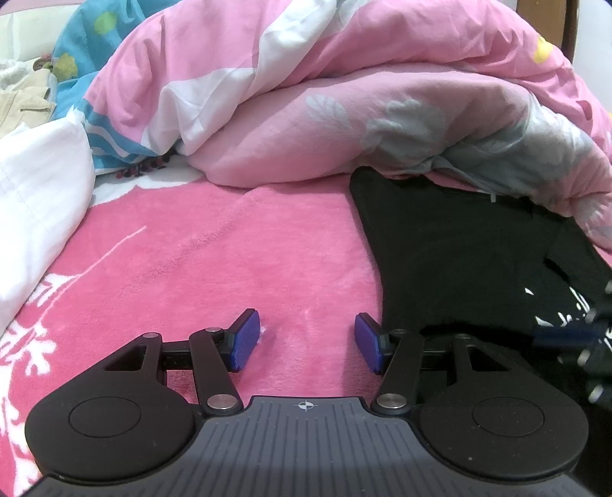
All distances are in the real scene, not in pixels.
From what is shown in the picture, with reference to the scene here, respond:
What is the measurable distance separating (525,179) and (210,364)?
43.6cm

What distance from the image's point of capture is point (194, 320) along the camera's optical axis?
14.8 centimetres

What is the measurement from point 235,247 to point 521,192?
0.402 metres

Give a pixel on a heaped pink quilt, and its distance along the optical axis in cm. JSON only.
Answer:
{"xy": [382, 107], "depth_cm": 23.4}

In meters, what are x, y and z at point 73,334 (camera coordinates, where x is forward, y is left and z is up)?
(0.122, 0.134, -0.047)

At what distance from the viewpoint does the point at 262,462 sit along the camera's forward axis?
0.145 feet

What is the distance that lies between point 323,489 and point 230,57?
0.913ft

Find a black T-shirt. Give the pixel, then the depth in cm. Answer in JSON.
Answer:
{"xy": [451, 260], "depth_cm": 19.0}

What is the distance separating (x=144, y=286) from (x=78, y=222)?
11.4cm

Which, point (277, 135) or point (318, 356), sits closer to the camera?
point (318, 356)

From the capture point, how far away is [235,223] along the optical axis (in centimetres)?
22.4

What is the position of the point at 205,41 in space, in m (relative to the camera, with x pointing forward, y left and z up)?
(0.202, 0.093, 0.197)

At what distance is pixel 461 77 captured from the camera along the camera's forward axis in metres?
0.230

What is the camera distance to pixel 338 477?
0.133 feet

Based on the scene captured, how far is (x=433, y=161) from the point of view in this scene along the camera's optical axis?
1.126ft

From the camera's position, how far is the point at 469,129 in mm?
281

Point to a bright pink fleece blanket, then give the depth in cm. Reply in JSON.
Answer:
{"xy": [199, 268], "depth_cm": 18.1}

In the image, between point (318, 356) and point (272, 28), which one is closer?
point (318, 356)

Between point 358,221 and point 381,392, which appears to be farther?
point 358,221

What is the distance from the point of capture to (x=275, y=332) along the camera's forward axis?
0.149 m
